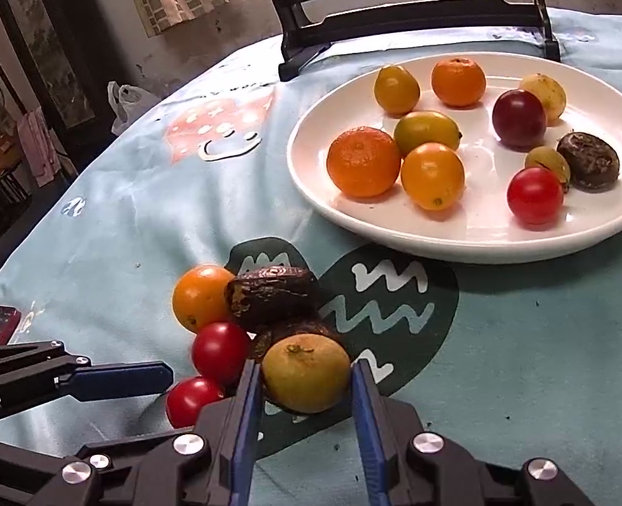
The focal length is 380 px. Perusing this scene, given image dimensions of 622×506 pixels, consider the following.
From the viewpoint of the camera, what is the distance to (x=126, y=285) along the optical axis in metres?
0.27

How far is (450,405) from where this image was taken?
0.14 m

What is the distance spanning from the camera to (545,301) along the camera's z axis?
0.497 feet

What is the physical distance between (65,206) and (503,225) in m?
0.48

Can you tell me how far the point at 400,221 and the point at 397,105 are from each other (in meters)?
0.13

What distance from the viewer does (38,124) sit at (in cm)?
150.9

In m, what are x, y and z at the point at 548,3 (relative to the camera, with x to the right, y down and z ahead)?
(0.638, -0.687, 0.721)

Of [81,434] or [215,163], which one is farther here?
[215,163]

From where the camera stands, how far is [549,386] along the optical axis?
125mm

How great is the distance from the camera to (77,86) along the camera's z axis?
1.34 metres

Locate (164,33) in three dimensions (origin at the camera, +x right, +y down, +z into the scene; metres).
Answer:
(-0.576, -0.879, 1.265)

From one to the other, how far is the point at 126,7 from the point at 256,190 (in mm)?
1522

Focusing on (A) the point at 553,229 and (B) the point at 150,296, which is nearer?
(A) the point at 553,229

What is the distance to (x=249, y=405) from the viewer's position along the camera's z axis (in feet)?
0.31

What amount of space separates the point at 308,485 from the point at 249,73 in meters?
0.58

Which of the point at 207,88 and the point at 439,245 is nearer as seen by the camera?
the point at 439,245

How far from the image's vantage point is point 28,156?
1637mm
